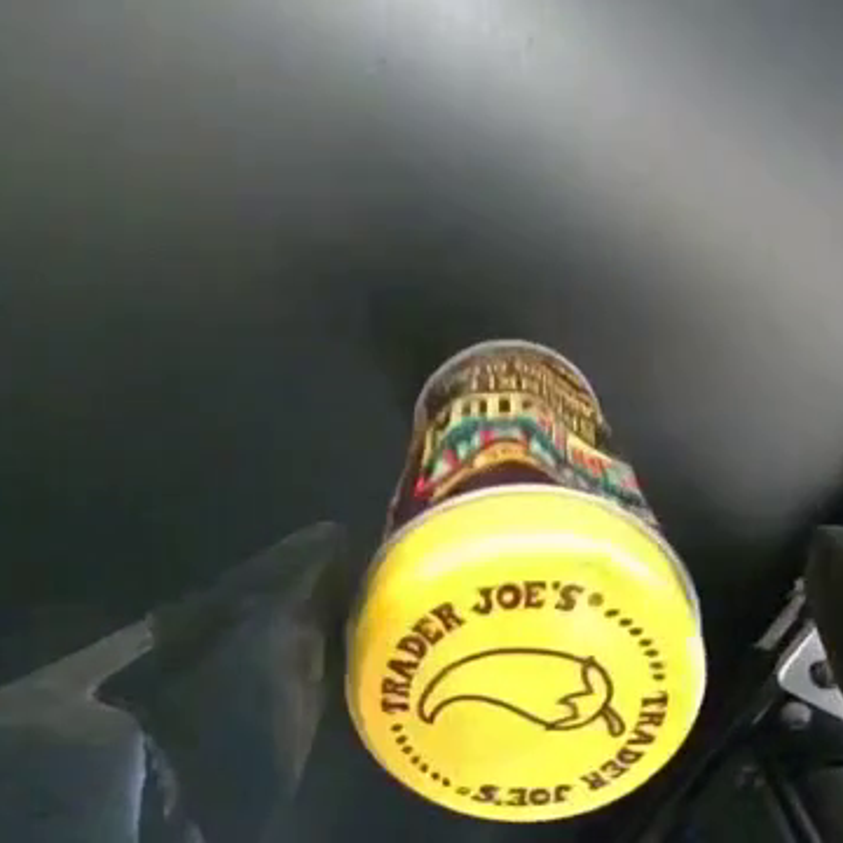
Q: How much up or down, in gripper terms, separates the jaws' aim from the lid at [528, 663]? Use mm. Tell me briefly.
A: That's 6 millimetres down, gripper frame.
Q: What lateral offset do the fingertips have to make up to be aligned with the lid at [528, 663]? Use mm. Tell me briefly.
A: 9 millimetres left, roughly.
